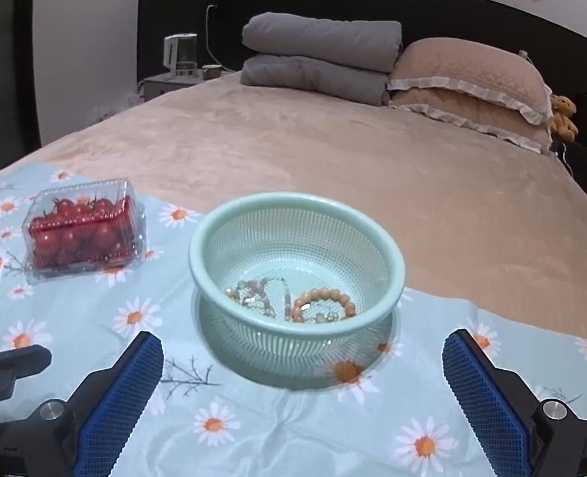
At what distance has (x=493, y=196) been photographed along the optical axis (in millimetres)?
696

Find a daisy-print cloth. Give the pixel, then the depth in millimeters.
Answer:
[299, 461], 246 millimeters

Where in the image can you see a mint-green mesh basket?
[211, 279]

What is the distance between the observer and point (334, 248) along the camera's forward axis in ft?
1.447

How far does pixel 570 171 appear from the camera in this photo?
1.158 meters

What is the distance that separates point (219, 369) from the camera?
31.3cm

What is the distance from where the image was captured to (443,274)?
45.4cm

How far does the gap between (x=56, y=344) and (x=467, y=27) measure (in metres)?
1.854

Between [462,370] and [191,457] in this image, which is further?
[191,457]

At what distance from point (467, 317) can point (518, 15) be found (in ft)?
5.461

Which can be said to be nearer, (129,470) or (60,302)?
(129,470)

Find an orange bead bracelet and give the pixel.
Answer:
[323, 302]

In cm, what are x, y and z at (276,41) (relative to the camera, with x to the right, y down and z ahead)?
(-7.2, -79.4, 130.8)

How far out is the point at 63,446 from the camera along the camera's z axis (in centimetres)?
5.6

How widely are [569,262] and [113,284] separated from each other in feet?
2.340

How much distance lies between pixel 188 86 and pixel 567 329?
5.718 feet

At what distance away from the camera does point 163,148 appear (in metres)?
0.743

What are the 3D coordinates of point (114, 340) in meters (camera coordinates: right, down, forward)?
(-0.178, 0.101, 0.320)

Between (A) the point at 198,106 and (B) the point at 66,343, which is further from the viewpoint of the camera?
(A) the point at 198,106

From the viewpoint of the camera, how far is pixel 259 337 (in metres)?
0.303
